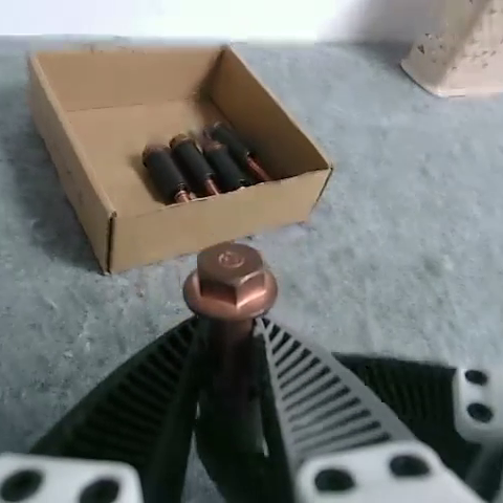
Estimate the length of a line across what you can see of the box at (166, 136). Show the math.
Real size ≈ 15.6 cm
Edges: (57, 169), (280, 103)
Apparent size = √((280 − 57)² + (169 − 103)²) = 233 px
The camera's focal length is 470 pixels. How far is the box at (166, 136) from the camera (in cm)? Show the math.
Distance = focal length × real size / apparent size = 470 × 15.6 / 233 = 31.5 cm
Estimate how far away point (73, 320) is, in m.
0.25
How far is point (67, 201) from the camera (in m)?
0.30
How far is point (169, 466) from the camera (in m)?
0.08
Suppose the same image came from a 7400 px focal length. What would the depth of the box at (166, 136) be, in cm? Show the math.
Distance = focal length × real size / apparent size = 7400 × 15.6 / 233 = 495.5 cm
